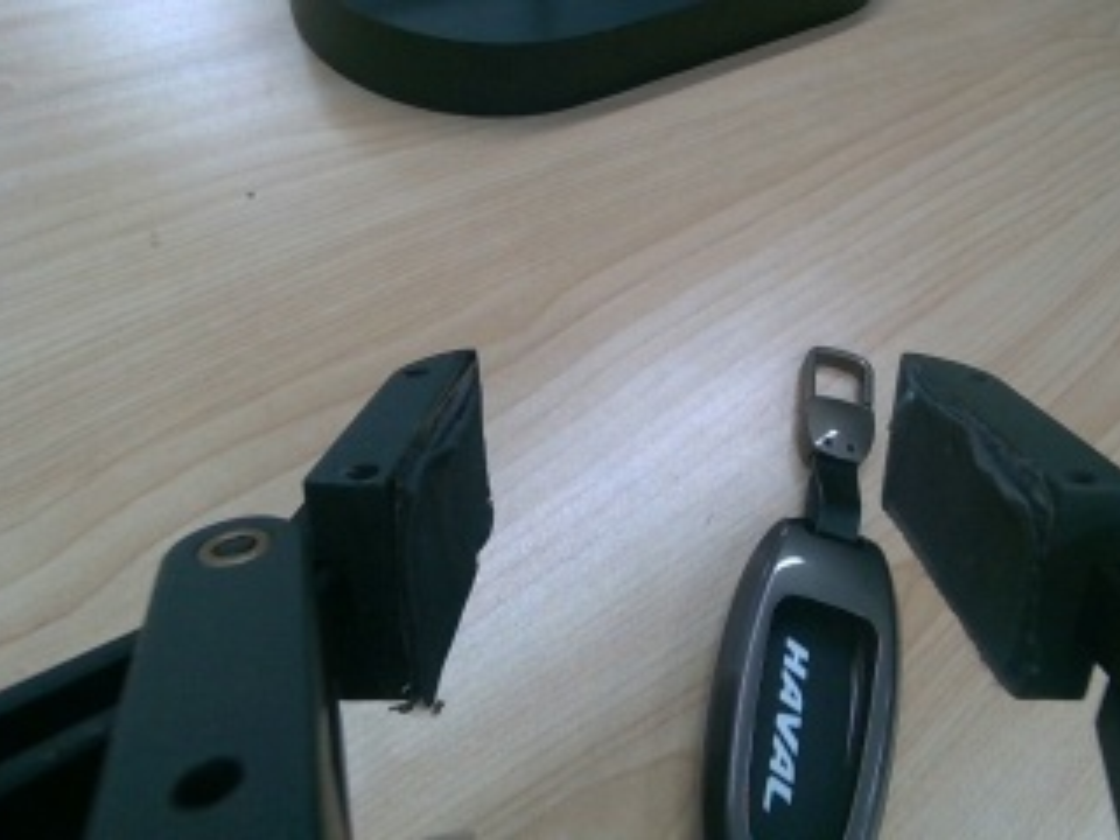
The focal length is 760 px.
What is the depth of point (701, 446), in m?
0.218
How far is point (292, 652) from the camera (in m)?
0.060
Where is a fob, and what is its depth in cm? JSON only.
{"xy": [796, 757], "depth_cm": 16.5}
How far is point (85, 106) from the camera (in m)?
0.254
